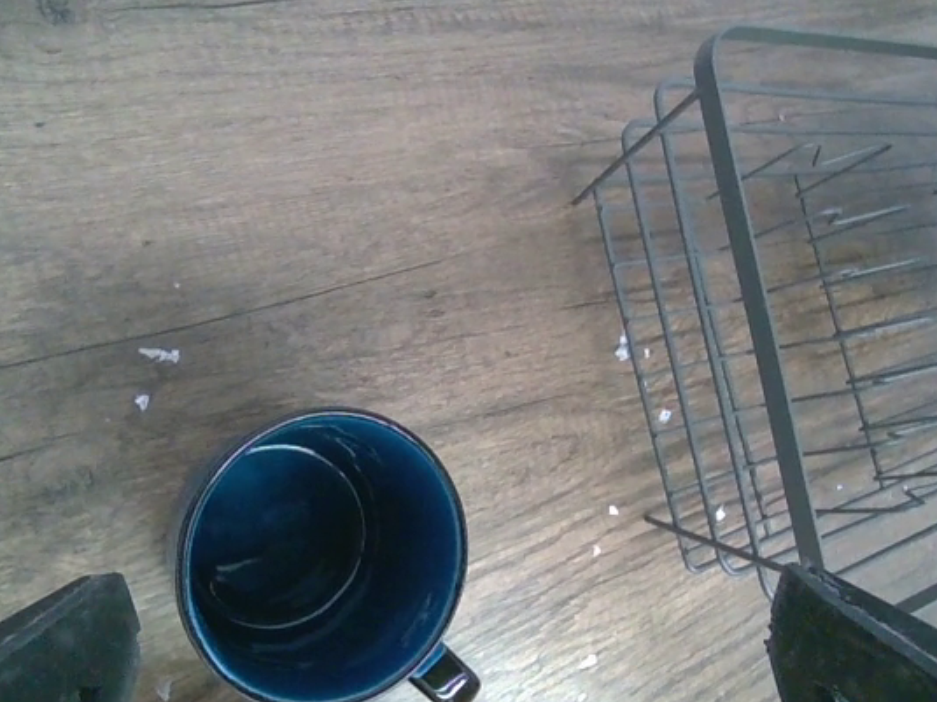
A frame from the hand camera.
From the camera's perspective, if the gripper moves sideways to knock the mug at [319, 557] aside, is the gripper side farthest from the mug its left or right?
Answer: right
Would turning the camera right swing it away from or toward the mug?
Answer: away from
